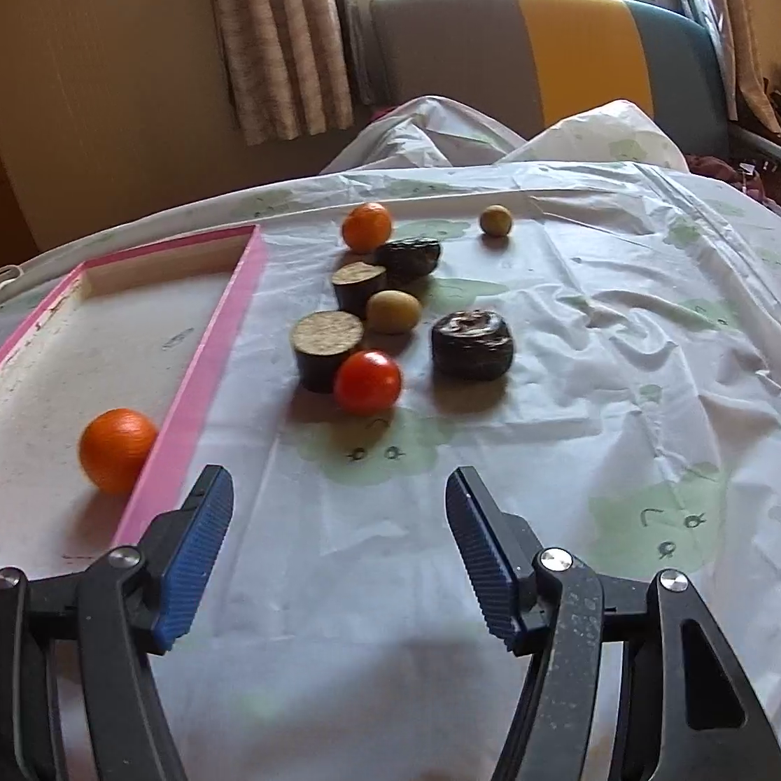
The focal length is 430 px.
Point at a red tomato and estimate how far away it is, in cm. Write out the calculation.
Location: (368, 383)
Opposite edges: (333, 383), (402, 383)
Apparent span = 402 − 333 = 69 px
True span ≈ 3.0 cm
Depth = focal length × true span ÷ apparent span = 430 × 3.0 ÷ 69 = 18.7 cm
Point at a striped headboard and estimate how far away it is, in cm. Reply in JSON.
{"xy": [552, 61], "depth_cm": 80.1}
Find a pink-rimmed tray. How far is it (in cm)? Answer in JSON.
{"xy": [202, 369], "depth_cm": 20.7}
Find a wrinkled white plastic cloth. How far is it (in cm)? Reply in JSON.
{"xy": [657, 397], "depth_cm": 16.0}
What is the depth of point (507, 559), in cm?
7.4
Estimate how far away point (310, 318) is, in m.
0.218
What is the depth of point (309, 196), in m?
0.422
